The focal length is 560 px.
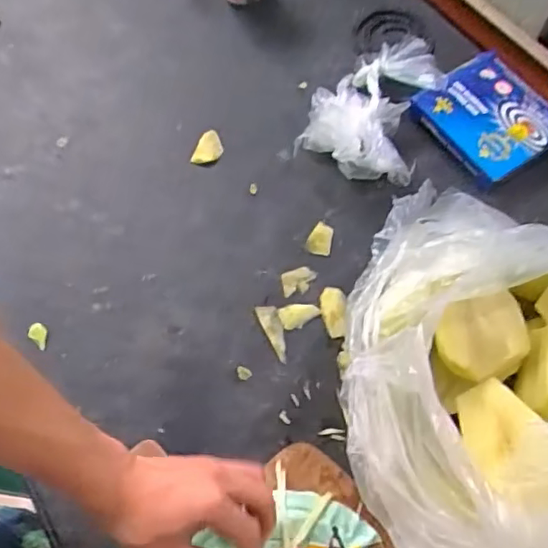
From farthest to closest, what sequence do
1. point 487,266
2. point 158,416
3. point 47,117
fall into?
point 47,117 > point 158,416 > point 487,266

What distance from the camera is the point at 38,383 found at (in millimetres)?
384

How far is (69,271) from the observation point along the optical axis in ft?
2.00

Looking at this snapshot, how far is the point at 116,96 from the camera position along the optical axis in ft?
2.48

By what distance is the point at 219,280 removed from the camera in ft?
2.04

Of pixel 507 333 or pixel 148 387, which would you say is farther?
pixel 148 387

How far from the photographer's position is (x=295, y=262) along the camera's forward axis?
25.11 inches

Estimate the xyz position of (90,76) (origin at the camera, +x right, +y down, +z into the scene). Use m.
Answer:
(-0.251, -0.270, 0.768)

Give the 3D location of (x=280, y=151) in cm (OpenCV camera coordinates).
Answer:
(0.7, -14.9, 68.6)

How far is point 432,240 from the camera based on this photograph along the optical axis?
0.51 m

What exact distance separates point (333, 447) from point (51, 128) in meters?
0.52

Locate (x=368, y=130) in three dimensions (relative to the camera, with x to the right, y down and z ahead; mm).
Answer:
(113, -172, 670)

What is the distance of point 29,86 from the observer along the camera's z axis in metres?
0.75

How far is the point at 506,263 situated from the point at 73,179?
498 millimetres

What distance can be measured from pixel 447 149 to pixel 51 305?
19.29 inches

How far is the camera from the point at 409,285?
471 mm

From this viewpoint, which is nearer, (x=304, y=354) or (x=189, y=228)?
(x=304, y=354)

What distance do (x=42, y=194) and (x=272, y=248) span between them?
28.2cm

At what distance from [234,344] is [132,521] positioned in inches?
8.93

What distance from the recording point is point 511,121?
27.24 inches

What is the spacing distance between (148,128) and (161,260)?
0.20 metres

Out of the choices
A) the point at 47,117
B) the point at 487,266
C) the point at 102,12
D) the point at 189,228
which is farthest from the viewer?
the point at 102,12

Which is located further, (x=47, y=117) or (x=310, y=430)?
(x=47, y=117)
